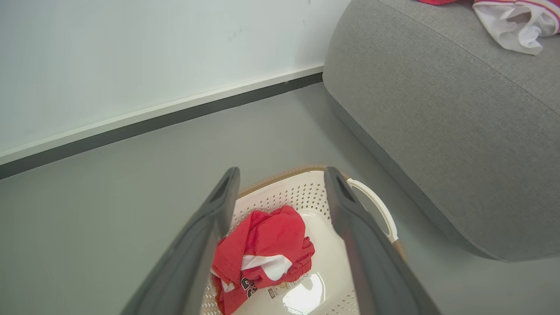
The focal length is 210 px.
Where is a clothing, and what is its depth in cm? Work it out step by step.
Position in the image: (262, 244)
Edge pixels: (239, 223), (272, 286)
Size in the image = sqrt((272 - 239)^2 + (286 - 223)^2) = 71 px
Actual size: about 11.5 cm
Depth = focal length * actual size / size in the image = 210 * 11.5 / 71 = 34.0 cm
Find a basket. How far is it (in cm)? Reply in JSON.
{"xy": [306, 192], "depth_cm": 41.8}
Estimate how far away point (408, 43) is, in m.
0.34
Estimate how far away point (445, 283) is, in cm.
41.6
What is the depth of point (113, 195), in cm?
46.5
